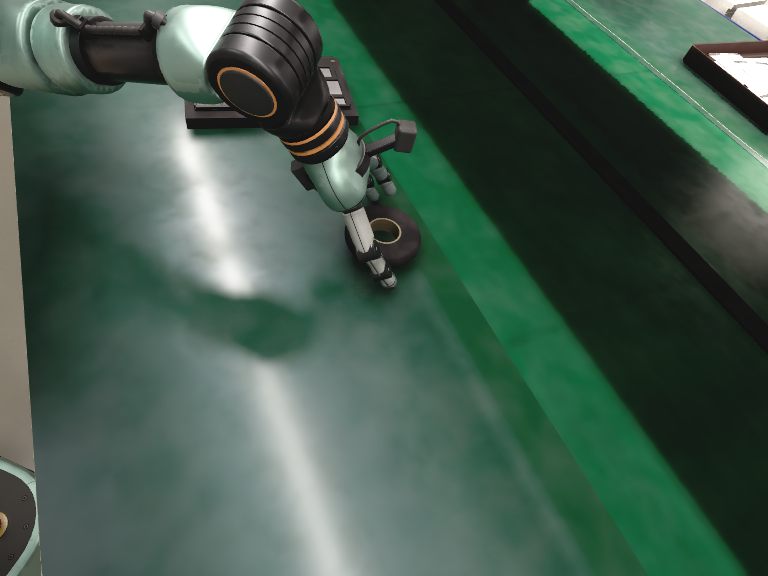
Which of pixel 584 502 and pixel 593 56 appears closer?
pixel 584 502

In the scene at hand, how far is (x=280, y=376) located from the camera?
44.5 centimetres

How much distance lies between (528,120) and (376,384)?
1.770 ft

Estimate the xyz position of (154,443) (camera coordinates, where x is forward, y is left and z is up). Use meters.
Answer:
(0.393, 0.193, -0.131)

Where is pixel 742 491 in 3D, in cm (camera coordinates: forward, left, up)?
(45.6, -34.9, -19.8)

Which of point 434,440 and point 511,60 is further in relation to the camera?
point 511,60

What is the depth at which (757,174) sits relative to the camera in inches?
31.03

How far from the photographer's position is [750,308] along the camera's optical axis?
1.957 ft

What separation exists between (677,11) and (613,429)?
1.18m

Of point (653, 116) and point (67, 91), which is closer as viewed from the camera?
point (67, 91)

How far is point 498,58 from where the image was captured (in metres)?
0.86

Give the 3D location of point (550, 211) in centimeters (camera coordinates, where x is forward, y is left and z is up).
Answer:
(64.6, -23.0, 10.6)

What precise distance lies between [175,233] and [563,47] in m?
0.84

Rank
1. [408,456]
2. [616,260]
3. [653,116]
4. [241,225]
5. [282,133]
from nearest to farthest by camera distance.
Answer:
1. [282,133]
2. [408,456]
3. [241,225]
4. [616,260]
5. [653,116]

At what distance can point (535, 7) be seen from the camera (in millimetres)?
1027

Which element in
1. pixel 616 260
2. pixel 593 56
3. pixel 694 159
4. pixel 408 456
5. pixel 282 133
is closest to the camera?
pixel 282 133

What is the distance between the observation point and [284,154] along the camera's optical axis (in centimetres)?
62.3

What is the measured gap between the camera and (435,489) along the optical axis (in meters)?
0.41

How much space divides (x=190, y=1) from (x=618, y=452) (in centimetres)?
92.8

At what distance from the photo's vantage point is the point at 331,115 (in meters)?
0.40

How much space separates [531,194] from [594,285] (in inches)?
6.32

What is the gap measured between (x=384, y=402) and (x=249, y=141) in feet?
1.30

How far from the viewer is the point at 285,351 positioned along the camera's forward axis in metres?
0.46
